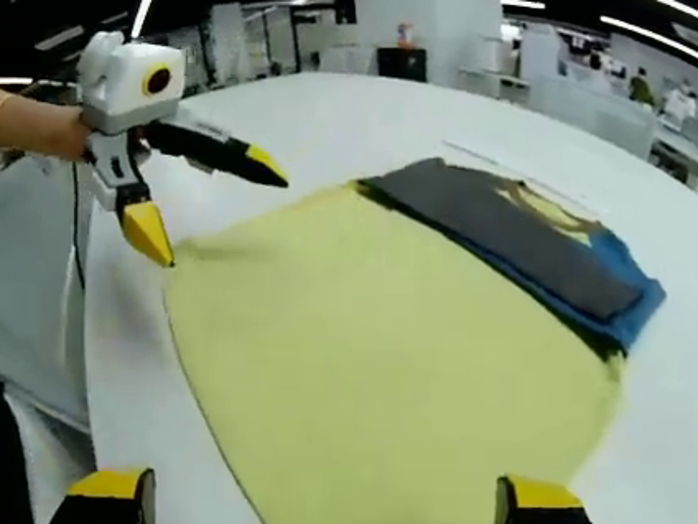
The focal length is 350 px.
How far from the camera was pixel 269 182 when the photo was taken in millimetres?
294

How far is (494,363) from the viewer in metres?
0.201

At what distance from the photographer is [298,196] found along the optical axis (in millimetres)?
398

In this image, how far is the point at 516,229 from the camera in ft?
1.059

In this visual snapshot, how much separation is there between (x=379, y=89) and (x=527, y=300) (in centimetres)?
106.7

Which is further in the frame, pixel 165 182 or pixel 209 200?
pixel 165 182

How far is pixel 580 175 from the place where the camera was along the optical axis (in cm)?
49.4

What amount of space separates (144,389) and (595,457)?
28.7 centimetres

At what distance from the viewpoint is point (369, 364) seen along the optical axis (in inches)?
8.06

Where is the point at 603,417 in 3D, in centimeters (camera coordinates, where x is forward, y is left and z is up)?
(16.0, -16.3, -8.8)

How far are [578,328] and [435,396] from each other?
0.135 metres

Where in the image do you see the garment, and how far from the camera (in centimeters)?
[532,246], 29.9 centimeters

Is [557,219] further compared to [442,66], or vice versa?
[442,66]

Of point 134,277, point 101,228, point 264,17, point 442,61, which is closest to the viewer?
point 134,277

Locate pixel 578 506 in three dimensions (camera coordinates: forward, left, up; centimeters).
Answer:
(6.4, -6.8, -6.4)

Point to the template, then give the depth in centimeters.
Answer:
(382, 369), 20.1 centimeters

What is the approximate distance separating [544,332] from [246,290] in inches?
8.97

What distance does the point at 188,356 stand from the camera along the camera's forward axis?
0.694ft

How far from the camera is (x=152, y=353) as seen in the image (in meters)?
0.216
